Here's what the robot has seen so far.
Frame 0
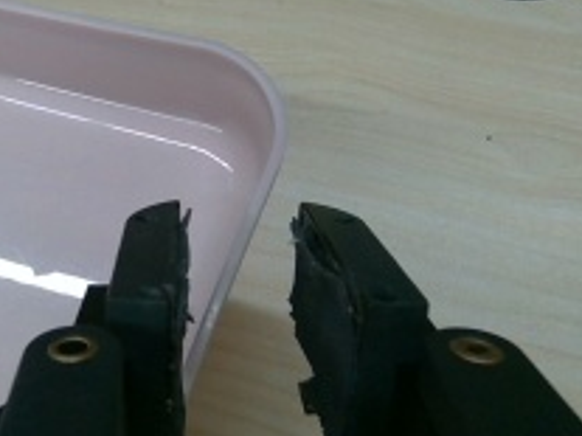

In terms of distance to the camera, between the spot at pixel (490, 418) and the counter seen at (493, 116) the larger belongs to the counter seen at (493, 116).
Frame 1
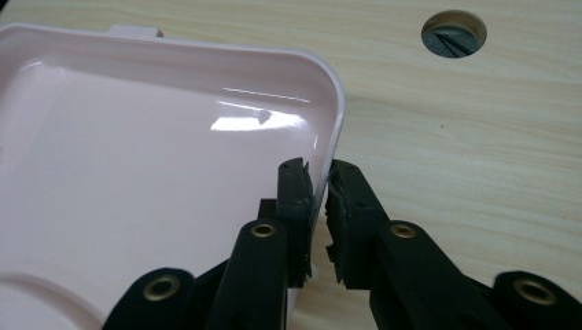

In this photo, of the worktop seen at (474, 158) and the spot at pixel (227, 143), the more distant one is the worktop seen at (474, 158).
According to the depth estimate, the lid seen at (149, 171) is 153 mm from the camera.
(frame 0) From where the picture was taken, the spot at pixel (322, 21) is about 253 mm away.
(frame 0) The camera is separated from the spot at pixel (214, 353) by 210 mm.
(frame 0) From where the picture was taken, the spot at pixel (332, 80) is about 244 mm away.
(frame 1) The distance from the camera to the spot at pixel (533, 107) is 211 mm.
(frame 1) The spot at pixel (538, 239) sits 186 mm from the camera.
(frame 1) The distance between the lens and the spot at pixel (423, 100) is 230 mm.
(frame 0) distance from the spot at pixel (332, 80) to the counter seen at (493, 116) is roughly 59 mm
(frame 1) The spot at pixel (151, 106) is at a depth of 168 mm.
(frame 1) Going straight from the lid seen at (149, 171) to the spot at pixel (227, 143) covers 42 mm.
